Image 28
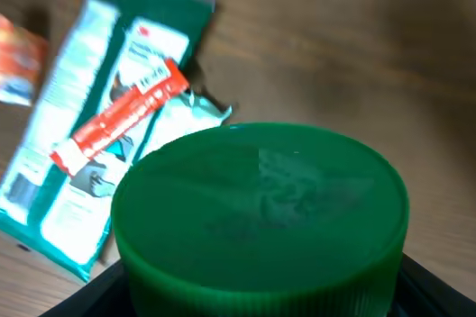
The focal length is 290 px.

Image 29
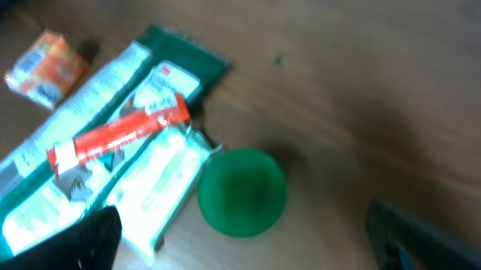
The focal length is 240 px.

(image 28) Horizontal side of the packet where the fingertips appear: right
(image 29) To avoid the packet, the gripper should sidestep right.
